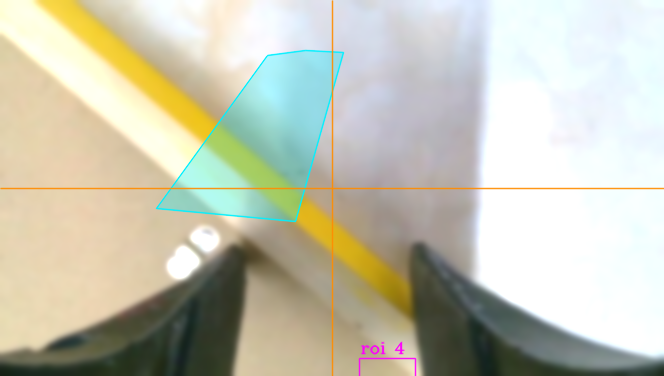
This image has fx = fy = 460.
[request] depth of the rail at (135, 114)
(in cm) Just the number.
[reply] 13.9
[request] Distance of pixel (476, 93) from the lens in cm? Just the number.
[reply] 13.3
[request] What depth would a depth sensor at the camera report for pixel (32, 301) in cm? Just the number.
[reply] 18.0
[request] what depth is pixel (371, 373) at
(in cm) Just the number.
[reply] 16.3
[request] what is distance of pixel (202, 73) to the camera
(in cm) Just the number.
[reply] 14.5
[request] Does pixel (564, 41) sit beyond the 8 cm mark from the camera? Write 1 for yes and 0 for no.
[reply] 1
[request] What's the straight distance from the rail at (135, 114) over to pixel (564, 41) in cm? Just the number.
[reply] 12.6
